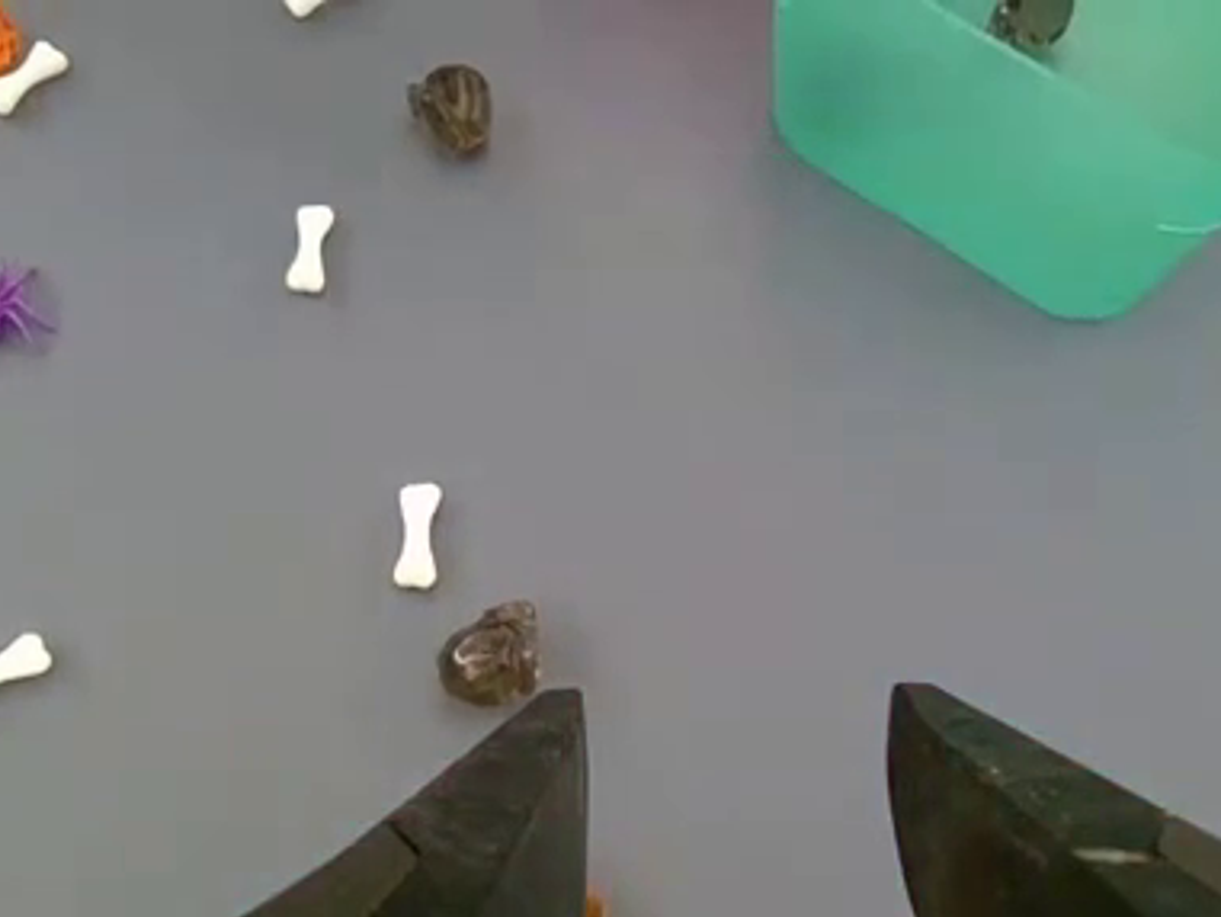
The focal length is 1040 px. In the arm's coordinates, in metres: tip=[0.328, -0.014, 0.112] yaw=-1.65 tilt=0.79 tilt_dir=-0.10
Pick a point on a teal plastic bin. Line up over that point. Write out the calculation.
Teal plastic bin: at (1068, 161)
Going straight down, the gripper lands at: (677, 898)
Error right in the image ≈ 0.085 m
Error up in the image ≈ 0.146 m
Image right, in the arm's axes = (cos(yaw), sin(yaw)) = (cos(-1.65), sin(-1.65)) = (-0.079, -0.997)
Image up, in the arm's axes = (-sin(yaw), cos(yaw)) = (0.997, -0.079)
Move = error right · image right + error up · image up = 0.085 · (-0.079, -0.997) + 0.146 · (0.997, -0.079) = (0.139, -0.096) m
Target = tip + move = (0.328, -0.014) + (0.139, -0.096) = (0.467, -0.110) m
Distance to move = √(0.139² + (-0.096)²) = 0.169 m
Already lined up (within 0.02 m)? 0.169 ≥ 0.02, so no
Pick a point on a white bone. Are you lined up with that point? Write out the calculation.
White bone: at (20, 662)
Going straight down, the gripper lands at: (677, 898)
Error right in the image ≈ -0.140 m
Error up in the image ≈ 0.047 m
Image right, in the arm's axes = (cos(yaw), sin(yaw)) = (cos(-1.65), sin(-1.65)) = (-0.079, -0.997)
Image up, in the arm's axes = (-sin(yaw), cos(yaw)) = (0.997, -0.079)
Move = error right · image right + error up · image up = -0.140 · (-0.079, -0.997) + 0.047 · (0.997, -0.079) = (0.058, 0.136) m
Target = tip + move = (0.328, -0.014) + (0.058, 0.136) = (0.386, 0.122) m
Distance to move = √(0.058² + 0.136²) = 0.148 m
Lined up (within 0.02 m)? 0.148 ≥ 0.02, so no
